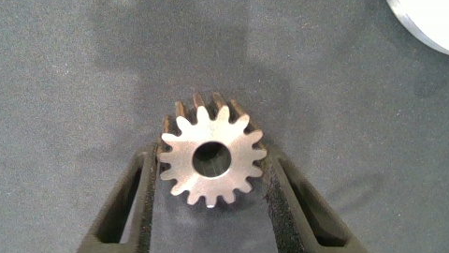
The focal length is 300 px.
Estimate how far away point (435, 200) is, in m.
0.159
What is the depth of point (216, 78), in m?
0.126
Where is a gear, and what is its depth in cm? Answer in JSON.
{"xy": [227, 166], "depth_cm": 12.1}
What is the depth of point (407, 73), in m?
0.130
